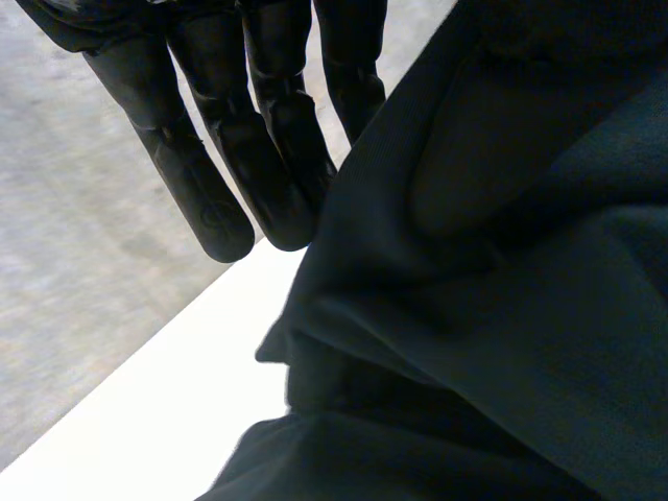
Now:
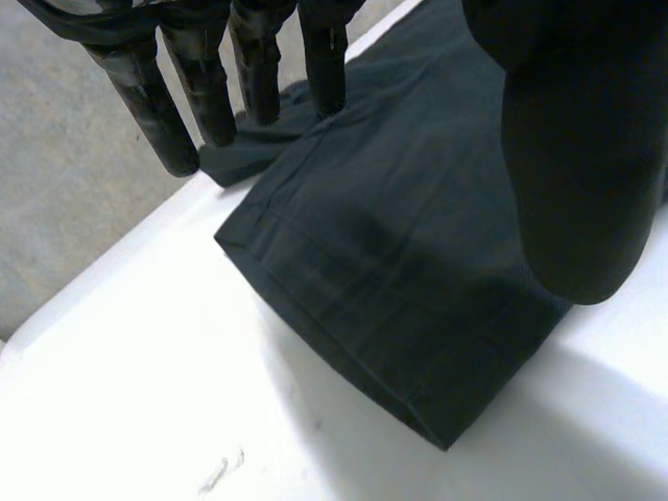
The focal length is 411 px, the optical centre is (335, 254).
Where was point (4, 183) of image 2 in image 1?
out of view
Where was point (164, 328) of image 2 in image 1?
out of view
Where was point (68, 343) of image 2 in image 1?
out of view
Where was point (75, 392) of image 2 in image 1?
out of view
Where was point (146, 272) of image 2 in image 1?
out of view
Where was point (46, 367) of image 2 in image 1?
out of view
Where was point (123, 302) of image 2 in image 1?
out of view
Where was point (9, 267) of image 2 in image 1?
out of view
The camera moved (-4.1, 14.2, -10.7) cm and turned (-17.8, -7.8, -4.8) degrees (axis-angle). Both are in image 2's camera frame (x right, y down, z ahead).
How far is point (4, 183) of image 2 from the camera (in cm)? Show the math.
Match in image 1: out of view, so can't triangulate
Depth ~ 56.6 cm
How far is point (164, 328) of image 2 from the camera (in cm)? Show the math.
Match in image 1: out of view, so can't triangulate
Depth ~ 31.5 cm
